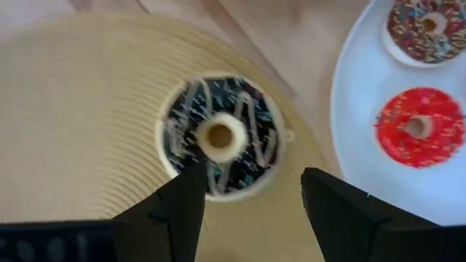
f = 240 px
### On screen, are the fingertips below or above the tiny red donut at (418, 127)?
below

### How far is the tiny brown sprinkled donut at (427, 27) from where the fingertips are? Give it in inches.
about 5.3 inches

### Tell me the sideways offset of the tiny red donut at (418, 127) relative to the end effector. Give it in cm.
right by 10.1 centimetres

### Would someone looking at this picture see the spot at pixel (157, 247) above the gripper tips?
no

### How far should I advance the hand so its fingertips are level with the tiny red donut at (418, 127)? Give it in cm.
about 3.8 centimetres

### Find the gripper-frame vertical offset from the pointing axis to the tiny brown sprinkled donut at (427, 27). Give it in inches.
up by 2.6 inches

